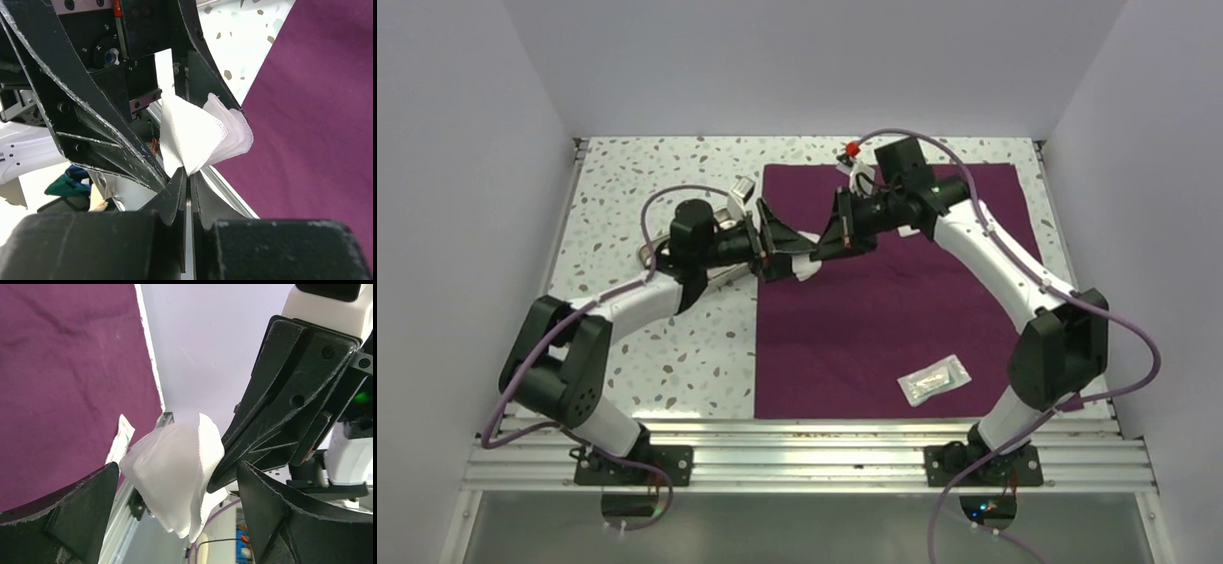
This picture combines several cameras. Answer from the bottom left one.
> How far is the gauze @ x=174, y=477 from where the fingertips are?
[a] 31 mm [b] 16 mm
b
